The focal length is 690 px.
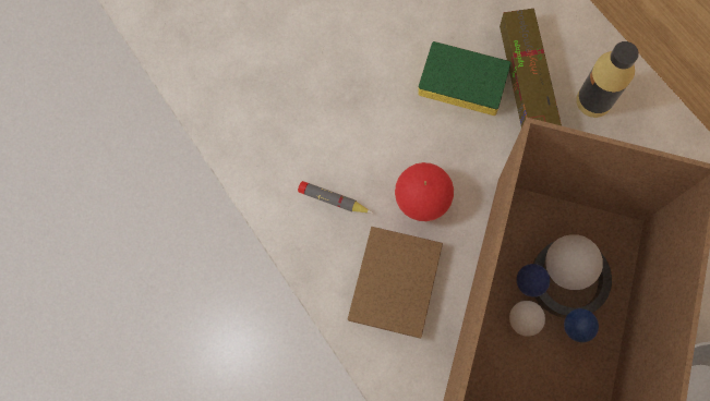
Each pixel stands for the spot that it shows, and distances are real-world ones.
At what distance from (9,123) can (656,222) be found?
1.437 metres

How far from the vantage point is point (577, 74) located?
94.3 cm

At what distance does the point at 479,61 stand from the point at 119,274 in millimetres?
972

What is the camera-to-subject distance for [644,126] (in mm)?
917

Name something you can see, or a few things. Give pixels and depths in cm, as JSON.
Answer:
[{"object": "sponge", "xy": [464, 79], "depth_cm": 92.1}, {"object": "ball", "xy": [581, 325], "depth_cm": 79.5}]

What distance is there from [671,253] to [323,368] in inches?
34.21

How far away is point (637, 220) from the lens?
0.881 meters

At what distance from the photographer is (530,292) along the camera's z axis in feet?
2.670

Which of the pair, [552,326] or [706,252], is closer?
[706,252]

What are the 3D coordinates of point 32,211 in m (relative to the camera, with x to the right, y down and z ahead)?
(-0.715, 0.025, 1.584)

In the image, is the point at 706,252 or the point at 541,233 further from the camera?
the point at 541,233

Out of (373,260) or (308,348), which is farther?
(308,348)

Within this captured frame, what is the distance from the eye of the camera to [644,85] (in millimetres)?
933

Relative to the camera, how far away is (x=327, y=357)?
4.778 feet

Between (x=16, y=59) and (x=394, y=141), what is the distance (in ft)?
3.833

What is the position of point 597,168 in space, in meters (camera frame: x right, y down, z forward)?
(0.270, -0.036, 0.759)

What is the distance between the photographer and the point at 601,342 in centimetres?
84.5

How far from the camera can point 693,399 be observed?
819mm
